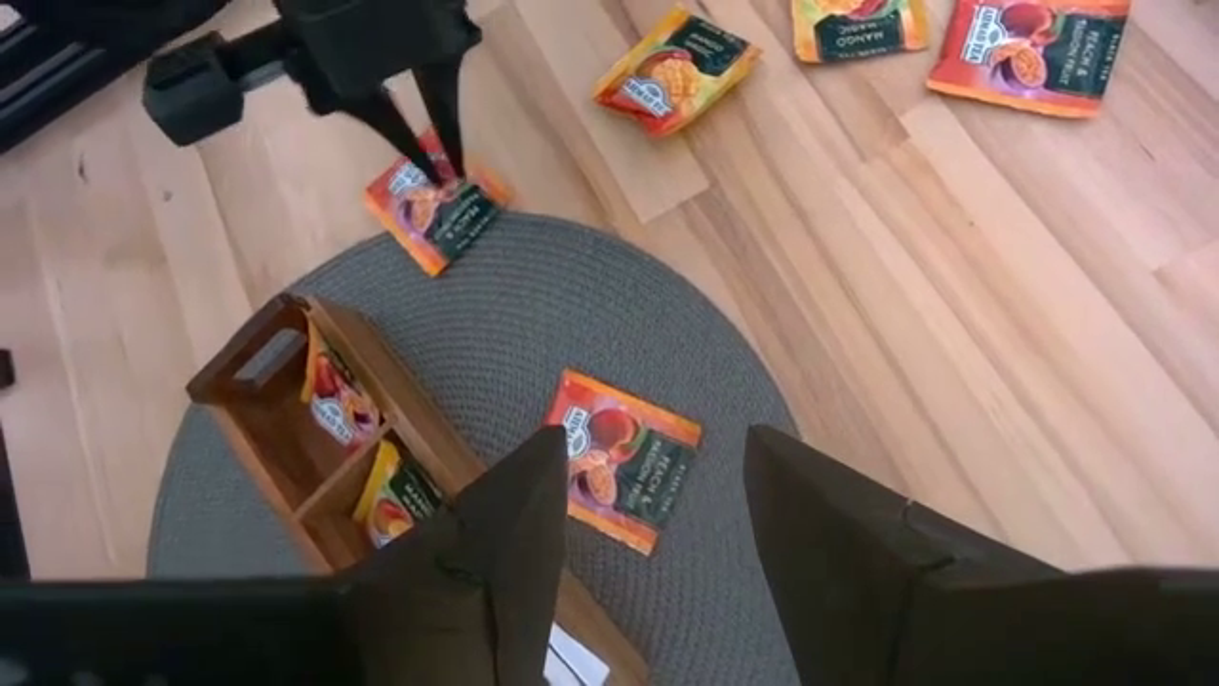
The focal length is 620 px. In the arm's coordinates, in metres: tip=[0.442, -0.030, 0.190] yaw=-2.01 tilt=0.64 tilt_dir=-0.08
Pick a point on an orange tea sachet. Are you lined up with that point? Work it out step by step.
Orange tea sachet: pixel (1031, 50)
Where the gripper would land if lowered vertically: (728, 478)
Gap right in the image: about 0.155 m
Gap up in the image: about 0.202 m
Image right, in the arm's axes = (cos(yaw), sin(yaw)) = (cos(-2.01), sin(-2.01)) = (-0.425, -0.905)
Image up, in the arm's axes = (-sin(yaw), cos(yaw)) = (0.905, -0.425)
Move = gap right * image right + gap up * image up = 0.155 * (-0.425, -0.905) + 0.202 * (0.905, -0.425) = (0.117, -0.226) m
New position = tip + move = (0.442, -0.030) + (0.117, -0.226) = (0.559, -0.256) m
Length of the move = sqrt(0.117^2 + (-0.226)^2) = 0.254 m
Lined up (within 0.02 m)? 0.254 >= 0.02, so no
